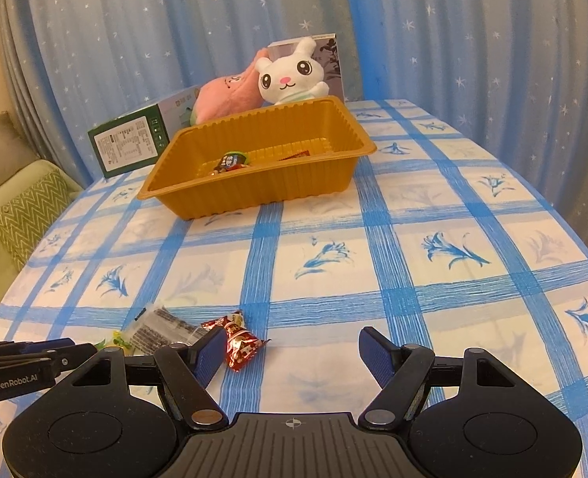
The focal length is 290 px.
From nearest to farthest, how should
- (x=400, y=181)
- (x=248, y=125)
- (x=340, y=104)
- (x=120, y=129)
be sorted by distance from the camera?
1. (x=400, y=181)
2. (x=340, y=104)
3. (x=248, y=125)
4. (x=120, y=129)

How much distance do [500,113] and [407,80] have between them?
267mm

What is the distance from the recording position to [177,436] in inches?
1.83

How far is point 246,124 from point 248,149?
0.138 feet

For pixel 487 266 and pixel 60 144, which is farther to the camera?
pixel 60 144

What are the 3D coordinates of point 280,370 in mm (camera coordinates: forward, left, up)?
(185, 9, -88)

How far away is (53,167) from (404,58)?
1.544 metres

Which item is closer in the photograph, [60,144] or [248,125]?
[248,125]

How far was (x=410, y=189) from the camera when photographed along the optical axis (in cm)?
33.2

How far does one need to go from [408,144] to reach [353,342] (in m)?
0.357

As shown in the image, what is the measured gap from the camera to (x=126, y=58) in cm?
76.9

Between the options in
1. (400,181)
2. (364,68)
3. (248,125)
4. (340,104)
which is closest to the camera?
(400,181)

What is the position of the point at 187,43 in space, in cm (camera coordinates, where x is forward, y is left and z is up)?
(74.7, 33.4, 63.0)

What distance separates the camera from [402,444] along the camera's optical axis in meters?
0.045

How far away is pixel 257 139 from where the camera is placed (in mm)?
464

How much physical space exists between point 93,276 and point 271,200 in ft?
0.804

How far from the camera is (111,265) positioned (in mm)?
317

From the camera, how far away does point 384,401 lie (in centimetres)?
6.0

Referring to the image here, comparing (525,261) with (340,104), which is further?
(340,104)

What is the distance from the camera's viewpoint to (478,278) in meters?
0.213

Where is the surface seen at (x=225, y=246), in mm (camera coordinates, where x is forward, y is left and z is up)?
(305, 72, -7)

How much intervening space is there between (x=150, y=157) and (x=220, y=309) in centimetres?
47.0

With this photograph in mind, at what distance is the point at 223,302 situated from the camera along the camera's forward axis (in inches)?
9.58
